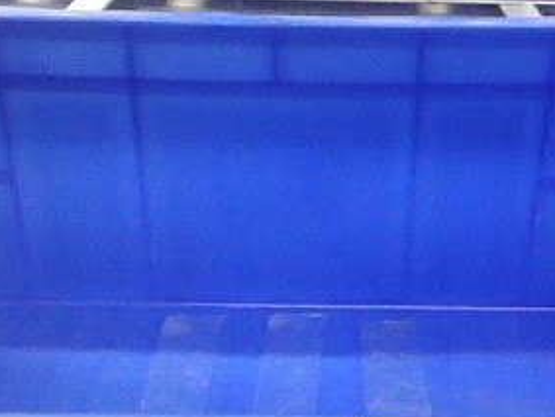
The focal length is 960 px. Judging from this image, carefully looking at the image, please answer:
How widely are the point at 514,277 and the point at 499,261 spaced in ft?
0.043

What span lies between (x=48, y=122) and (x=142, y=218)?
0.218ft

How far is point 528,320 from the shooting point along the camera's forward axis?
508 millimetres

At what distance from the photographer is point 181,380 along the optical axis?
46.7 centimetres

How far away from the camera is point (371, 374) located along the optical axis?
468mm

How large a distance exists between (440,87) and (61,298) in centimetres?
23.0

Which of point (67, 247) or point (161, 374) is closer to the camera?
point (161, 374)

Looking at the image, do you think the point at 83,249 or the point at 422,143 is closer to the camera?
the point at 422,143

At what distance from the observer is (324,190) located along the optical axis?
49.1cm

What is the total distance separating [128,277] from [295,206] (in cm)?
9.9

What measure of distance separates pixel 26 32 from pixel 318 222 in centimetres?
16.8

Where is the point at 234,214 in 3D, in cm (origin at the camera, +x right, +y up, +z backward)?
(-2.2, -0.3, -50.0)

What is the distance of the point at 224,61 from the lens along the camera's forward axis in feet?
1.526

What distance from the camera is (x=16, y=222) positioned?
0.508m

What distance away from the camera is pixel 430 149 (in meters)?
0.479

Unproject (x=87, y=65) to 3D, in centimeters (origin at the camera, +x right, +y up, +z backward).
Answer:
(-9.0, 6.8, -47.0)

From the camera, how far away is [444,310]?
51.7 cm

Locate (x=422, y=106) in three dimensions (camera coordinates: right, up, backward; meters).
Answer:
(0.071, 0.050, -0.470)

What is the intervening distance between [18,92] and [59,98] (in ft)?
0.064

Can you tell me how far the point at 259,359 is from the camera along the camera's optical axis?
48.1 cm

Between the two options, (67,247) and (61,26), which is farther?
(67,247)
